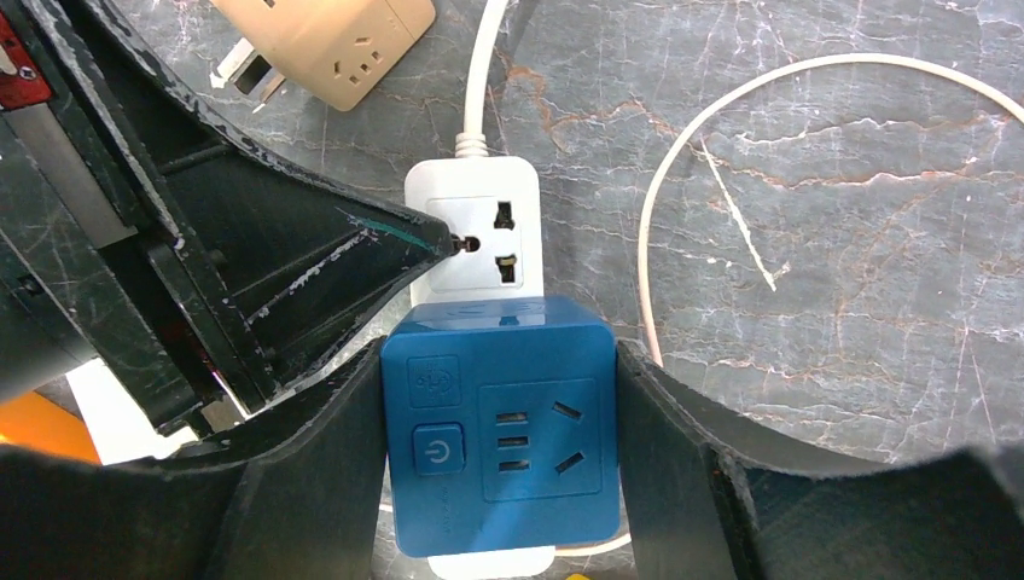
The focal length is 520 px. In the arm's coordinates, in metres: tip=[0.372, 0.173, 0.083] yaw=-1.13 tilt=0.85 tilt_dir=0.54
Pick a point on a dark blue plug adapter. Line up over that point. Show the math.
Dark blue plug adapter: at (495, 365)
Where the gripper would land: (503, 350)
Error right in the picture ≈ 0.000 m
Error up in the picture ≈ 0.000 m
Picture right, in the arm's axes = (cos(yaw), sin(yaw)) = (cos(-1.13), sin(-1.13)) = (0.427, -0.904)
Picture up, in the arm's axes = (-sin(yaw), cos(yaw)) = (0.904, 0.427)
Move = error right · picture right + error up · picture up = 0.000 · (0.427, -0.904) + 0.000 · (0.904, 0.427) = (0.000, 0.000) m
Goal = tip + move = (0.372, 0.173) + (0.000, 0.000) = (0.372, 0.173) m
Distance to move = √(0.000² + 0.000²) = 0.000 m
Lined up already (within 0.02 m)? 0.000 < 0.02, so yes
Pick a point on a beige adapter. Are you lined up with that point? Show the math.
Beige adapter: at (332, 42)
Where the gripper would land: (503, 350)
Error right in the picture ≈ -0.062 m
Error up in the picture ≈ 0.099 m
Picture right, in the arm's axes = (cos(yaw), sin(yaw)) = (cos(-1.13), sin(-1.13)) = (0.427, -0.904)
Picture up, in the arm's axes = (-sin(yaw), cos(yaw)) = (0.904, 0.427)
Move = error right · picture right + error up · picture up = -0.062 · (0.427, -0.904) + 0.099 · (0.904, 0.427) = (0.063, 0.098) m
Goal = tip + move = (0.372, 0.173) + (0.063, 0.098) = (0.435, 0.271) m
Distance to move = √(0.063² + 0.098²) = 0.117 m
Lined up (within 0.02 m)? 0.117 ≥ 0.02, so no
